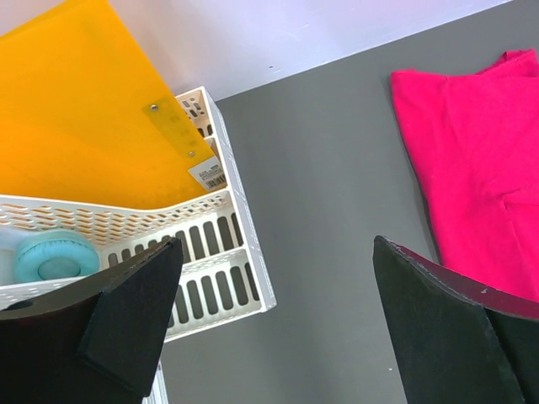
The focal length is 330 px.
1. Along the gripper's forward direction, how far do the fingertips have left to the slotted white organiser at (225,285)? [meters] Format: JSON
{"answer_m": 0.139}
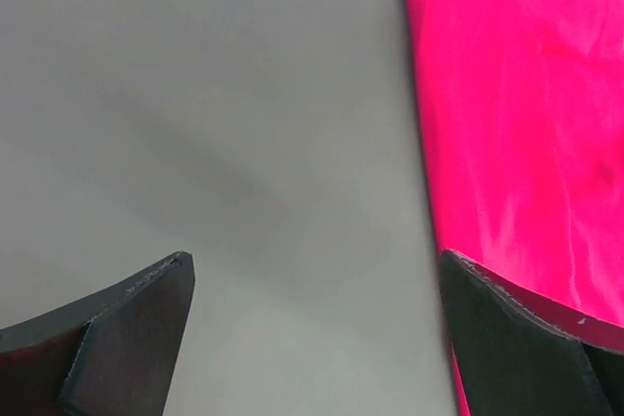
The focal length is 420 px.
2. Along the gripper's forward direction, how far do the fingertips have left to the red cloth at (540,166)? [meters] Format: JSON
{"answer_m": 0.156}
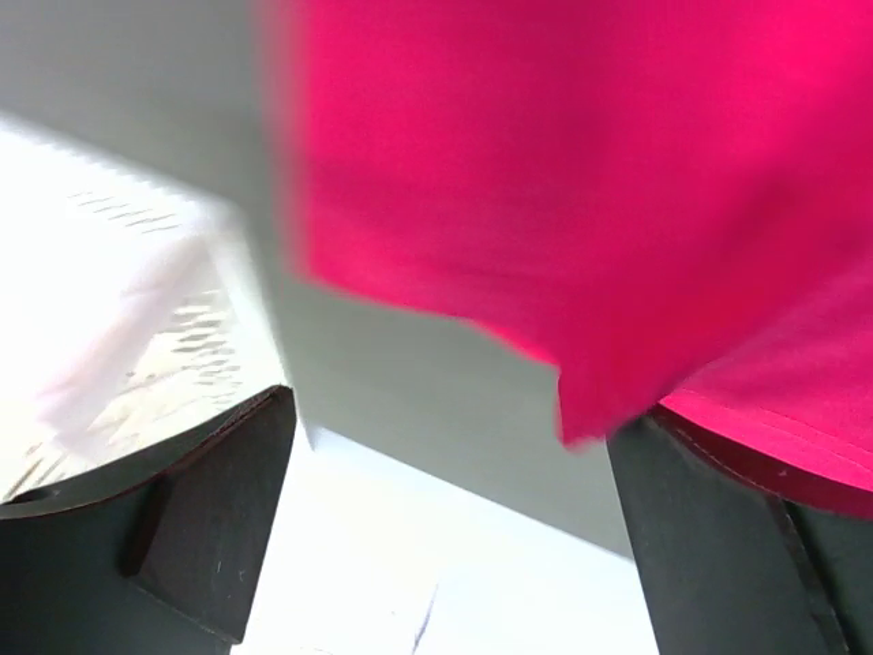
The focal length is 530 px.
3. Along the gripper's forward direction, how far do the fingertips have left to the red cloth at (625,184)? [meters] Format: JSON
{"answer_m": 0.010}
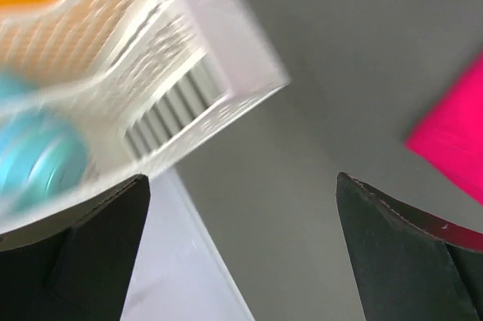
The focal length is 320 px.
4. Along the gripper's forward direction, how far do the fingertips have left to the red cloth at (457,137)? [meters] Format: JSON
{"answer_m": 0.058}
